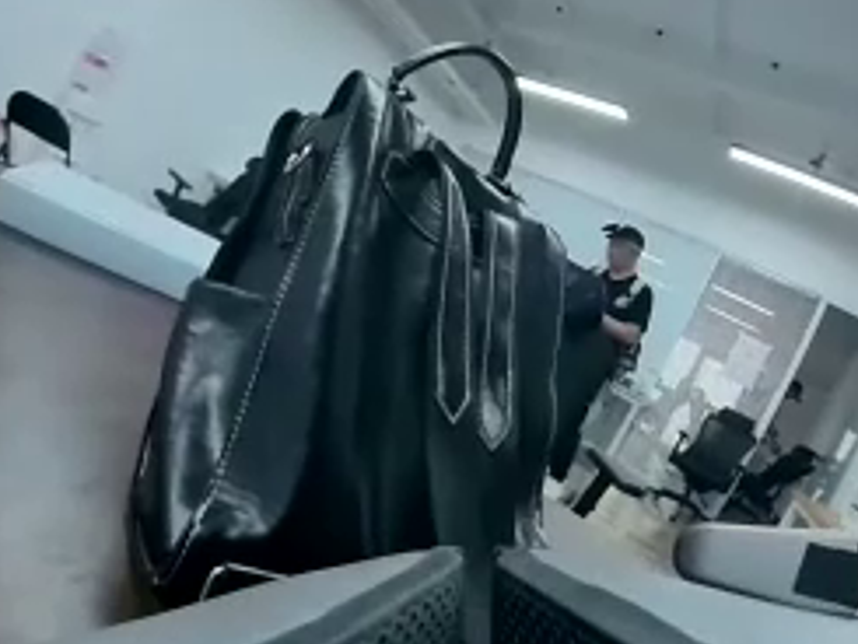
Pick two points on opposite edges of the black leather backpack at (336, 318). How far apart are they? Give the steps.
Physical size ≈ 26.7 cm
Edges: (166, 347), (557, 281)
Size in the image = √((557 - 166)² + (347 - 281)²) = 397 px
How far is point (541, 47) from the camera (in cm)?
572.0
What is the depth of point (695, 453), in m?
4.71
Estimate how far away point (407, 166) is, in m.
0.33
